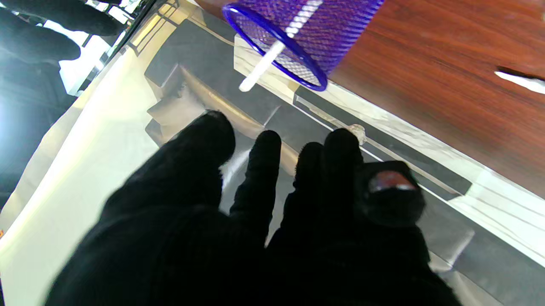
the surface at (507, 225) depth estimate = 0.365 metres
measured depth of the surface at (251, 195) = 0.115 metres
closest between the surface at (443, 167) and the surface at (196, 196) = the surface at (196, 196)
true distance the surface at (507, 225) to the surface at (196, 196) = 0.507 metres
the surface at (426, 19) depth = 0.186 metres
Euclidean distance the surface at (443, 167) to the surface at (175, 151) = 0.494 metres
